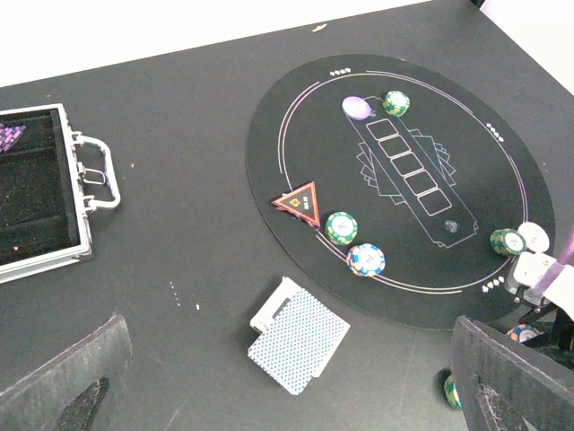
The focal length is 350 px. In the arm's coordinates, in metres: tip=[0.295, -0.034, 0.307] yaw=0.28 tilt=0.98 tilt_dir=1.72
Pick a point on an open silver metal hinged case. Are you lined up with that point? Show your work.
Open silver metal hinged case: at (85, 180)
Going straight down, the gripper lands at: (236, 397)
Offset right in the picture ≈ -0.200 m
Offset up in the picture ≈ 0.229 m
Picture right, in the arm's axes = (cos(yaw), sin(yaw)) = (cos(0.28), sin(0.28)) = (0.961, 0.276)
Picture up, in the arm's axes = (-sin(yaw), cos(yaw)) = (-0.276, 0.961)
Move = offset right × picture right + offset up × picture up = -0.200 × (0.961, 0.276) + 0.229 × (-0.276, 0.961) = (-0.255, 0.165) m
Goal = tip + move = (0.295, -0.034) + (-0.255, 0.165) = (0.040, 0.131) m
Distance to move = √((-0.255)² + 0.165²) = 0.304 m
Lined up (within 0.02 m)? 0.304 ≥ 0.02, so no
